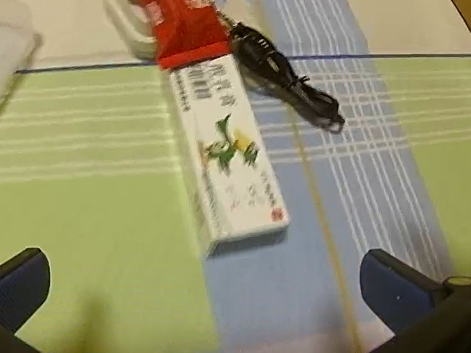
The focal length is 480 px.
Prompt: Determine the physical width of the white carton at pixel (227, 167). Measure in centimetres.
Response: I'd estimate 4.2 centimetres.

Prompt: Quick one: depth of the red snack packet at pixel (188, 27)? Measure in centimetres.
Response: I'd estimate 25.9 centimetres.

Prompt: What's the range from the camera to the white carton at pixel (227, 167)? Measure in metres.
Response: It's 0.232 metres away.

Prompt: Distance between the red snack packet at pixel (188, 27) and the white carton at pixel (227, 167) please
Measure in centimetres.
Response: Around 8.3 centimetres.

